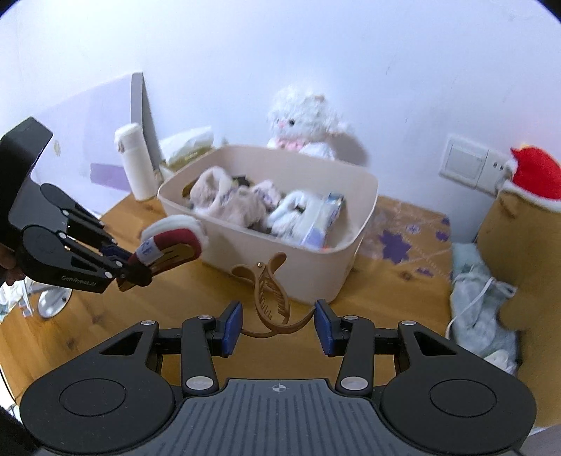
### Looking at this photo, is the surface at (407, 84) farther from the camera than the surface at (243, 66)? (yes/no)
no

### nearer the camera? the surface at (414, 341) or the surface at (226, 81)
the surface at (414, 341)

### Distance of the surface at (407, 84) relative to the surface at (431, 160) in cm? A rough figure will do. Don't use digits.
sixteen centimetres

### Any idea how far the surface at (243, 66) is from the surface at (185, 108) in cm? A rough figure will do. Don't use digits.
twenty-three centimetres

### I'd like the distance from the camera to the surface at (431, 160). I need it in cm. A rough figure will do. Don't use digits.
forty-three centimetres

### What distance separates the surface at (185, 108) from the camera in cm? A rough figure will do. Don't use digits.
sixty-two centimetres

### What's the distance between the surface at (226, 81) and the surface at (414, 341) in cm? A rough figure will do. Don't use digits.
sixty-two centimetres

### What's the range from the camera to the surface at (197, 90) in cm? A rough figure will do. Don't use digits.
fifty-six centimetres

